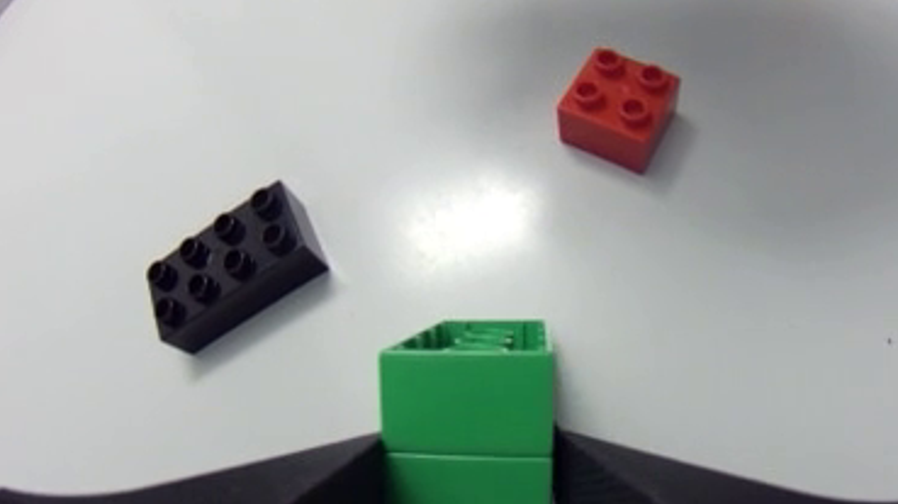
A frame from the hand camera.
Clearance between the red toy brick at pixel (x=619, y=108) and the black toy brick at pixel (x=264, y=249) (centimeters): 8.4
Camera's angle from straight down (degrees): 28
